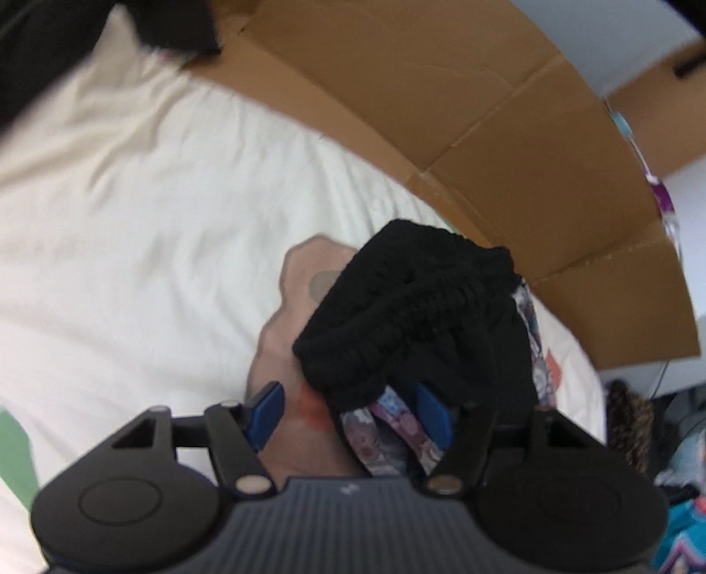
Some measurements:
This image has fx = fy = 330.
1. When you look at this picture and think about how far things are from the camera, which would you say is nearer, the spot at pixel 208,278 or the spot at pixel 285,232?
The spot at pixel 208,278.
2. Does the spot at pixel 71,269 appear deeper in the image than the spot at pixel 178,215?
No.
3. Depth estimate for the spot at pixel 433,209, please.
331 millimeters.
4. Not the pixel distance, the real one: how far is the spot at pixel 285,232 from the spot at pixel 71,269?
137 millimeters.
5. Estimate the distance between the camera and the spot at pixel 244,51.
274 millimeters.
